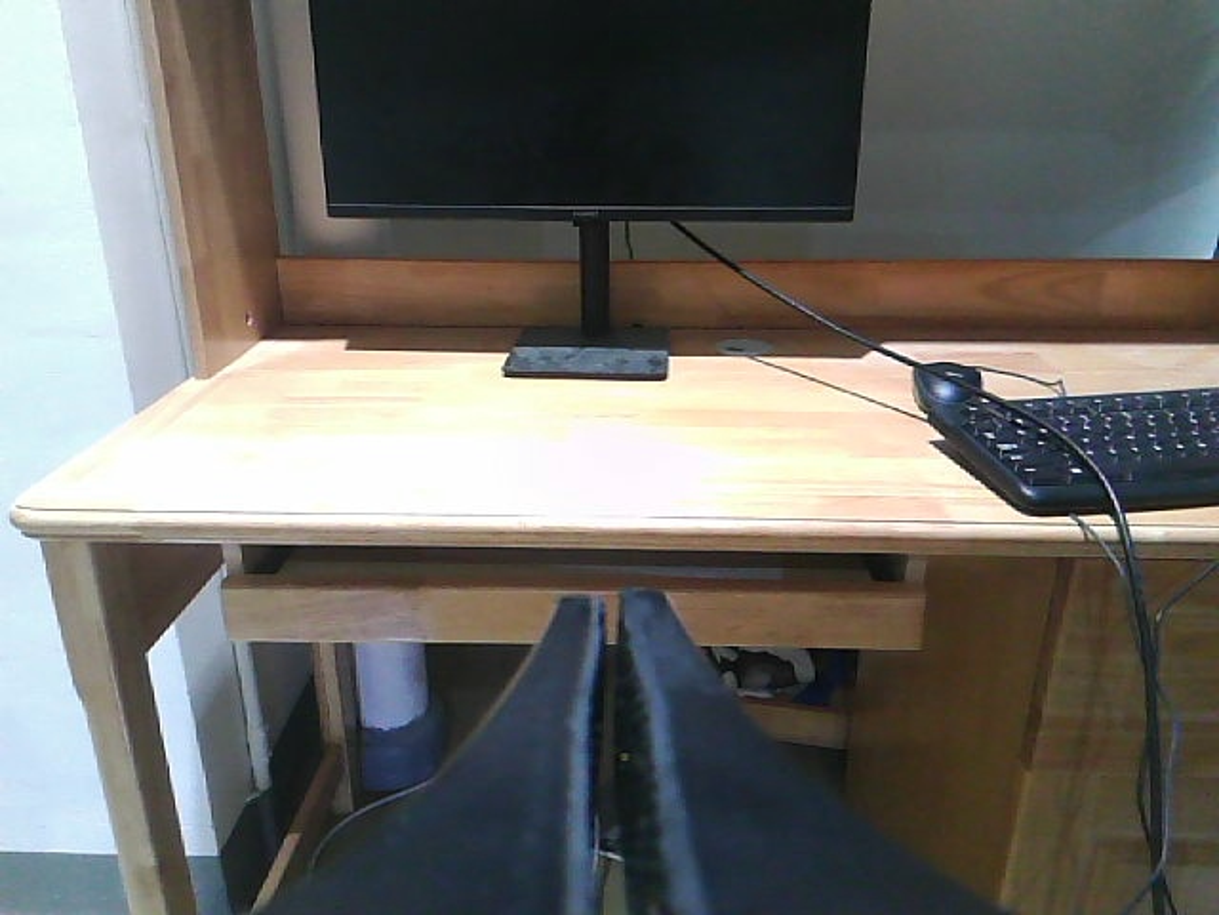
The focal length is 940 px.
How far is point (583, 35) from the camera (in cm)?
90.7
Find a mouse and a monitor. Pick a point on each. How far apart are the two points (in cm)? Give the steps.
Mouse: pixel (947, 382), depth ~ 87.1 cm
Monitor: pixel (587, 105), depth ~ 93.0 cm
Offset in the image plane ~ 43.1 cm
Depth offset = 93.0 - 87.1 = 5.9 cm
Distance = sqrt(offset in the image plane**2 + depth offset**2) = sqrt(43.1**2 + 5.9**2) = 43.5 cm
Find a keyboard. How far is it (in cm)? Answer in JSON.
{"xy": [1096, 445], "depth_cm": 73.0}
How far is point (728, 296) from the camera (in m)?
1.142
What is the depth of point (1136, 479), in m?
0.691
